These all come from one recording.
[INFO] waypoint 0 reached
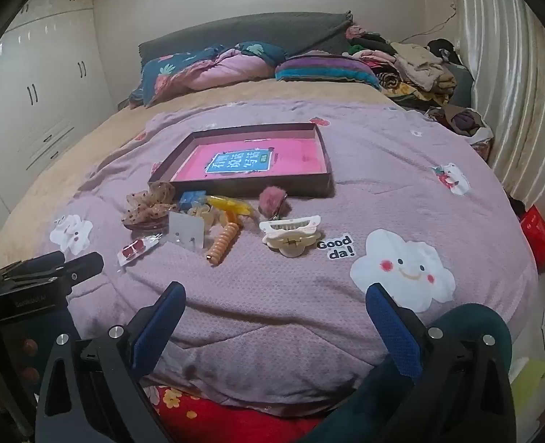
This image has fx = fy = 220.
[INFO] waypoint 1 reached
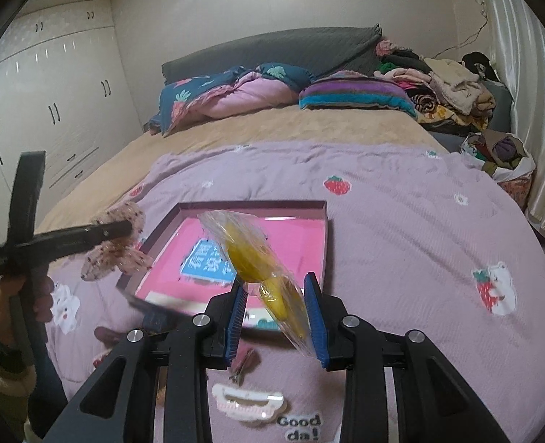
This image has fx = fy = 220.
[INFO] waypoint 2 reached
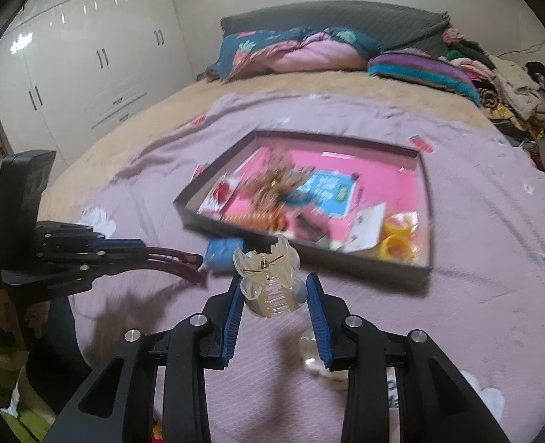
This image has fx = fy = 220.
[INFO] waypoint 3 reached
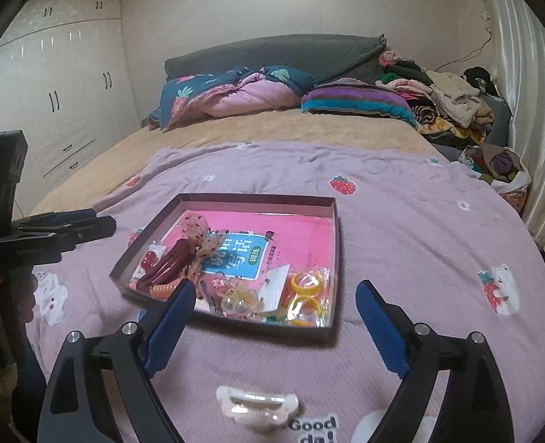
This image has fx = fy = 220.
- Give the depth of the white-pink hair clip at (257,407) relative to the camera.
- About 14.6 cm.
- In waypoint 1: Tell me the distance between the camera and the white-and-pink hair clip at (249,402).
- About 16.5 cm.
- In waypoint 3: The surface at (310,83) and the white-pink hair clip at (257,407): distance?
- About 142.3 cm.
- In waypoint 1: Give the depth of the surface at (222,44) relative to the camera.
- About 163.4 cm.
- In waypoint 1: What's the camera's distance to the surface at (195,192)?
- About 52.1 cm.
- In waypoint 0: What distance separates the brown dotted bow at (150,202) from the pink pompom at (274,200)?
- About 20.4 cm.
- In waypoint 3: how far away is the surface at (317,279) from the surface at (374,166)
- About 38.3 cm.
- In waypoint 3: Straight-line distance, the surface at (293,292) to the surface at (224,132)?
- About 86.7 cm.
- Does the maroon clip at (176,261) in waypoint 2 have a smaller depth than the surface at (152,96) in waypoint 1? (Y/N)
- Y.
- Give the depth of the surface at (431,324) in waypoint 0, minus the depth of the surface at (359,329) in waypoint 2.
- 12.2 cm.
